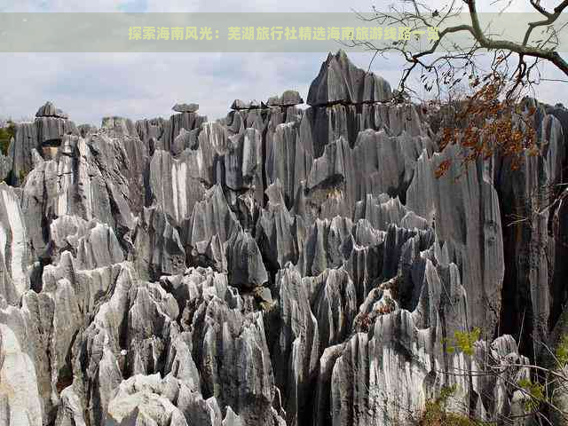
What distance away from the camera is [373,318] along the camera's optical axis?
8.24 m

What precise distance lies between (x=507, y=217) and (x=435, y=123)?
21.9 feet

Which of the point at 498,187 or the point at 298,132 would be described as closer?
the point at 498,187

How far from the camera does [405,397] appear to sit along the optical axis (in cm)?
778

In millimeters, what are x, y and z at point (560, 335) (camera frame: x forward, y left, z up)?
(5332, -2959, -1316)

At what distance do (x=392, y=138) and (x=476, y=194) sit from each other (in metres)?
2.64

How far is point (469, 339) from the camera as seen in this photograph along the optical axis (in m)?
4.63

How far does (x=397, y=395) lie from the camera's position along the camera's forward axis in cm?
777

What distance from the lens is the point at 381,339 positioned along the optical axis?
7734 mm

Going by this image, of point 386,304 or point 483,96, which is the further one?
point 386,304

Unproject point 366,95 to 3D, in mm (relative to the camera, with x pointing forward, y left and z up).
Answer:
(14375, -2394, 3393)

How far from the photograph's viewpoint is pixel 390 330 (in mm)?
7789

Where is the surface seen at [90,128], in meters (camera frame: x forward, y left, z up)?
(23.86, 9.24, 4.06)

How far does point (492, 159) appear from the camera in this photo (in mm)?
11781

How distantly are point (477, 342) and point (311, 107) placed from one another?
8408 mm

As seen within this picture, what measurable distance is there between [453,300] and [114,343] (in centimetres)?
566

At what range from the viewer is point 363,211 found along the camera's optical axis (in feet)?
38.3

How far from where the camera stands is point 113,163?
46.4ft

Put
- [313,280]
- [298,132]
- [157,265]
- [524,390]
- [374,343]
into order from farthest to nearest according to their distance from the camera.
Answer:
[298,132] → [157,265] → [313,280] → [374,343] → [524,390]

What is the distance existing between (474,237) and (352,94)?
555 centimetres

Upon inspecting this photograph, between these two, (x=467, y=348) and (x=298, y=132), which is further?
(x=298, y=132)

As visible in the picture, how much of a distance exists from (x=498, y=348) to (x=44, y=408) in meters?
7.60

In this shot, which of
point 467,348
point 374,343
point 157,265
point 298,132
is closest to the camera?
point 467,348
